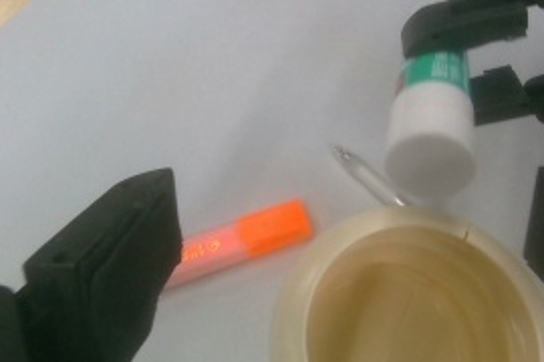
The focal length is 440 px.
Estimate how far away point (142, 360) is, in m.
0.231
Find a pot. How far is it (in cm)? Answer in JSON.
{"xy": [418, 314], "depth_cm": 24.1}
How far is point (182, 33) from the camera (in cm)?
33.6
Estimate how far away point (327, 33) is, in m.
0.340
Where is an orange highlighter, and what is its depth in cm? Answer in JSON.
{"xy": [242, 242], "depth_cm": 24.8}
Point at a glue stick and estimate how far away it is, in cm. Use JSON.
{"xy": [432, 123], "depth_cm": 15.1}
